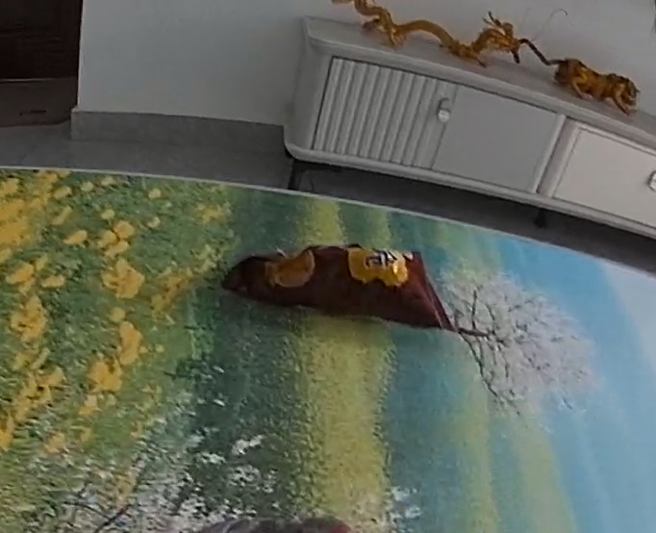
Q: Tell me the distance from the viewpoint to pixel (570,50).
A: About 5.0 ft
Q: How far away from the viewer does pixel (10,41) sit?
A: About 6.4 ft
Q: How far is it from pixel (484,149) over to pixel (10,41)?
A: About 5.9 ft
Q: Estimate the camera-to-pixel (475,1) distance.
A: About 4.8 ft
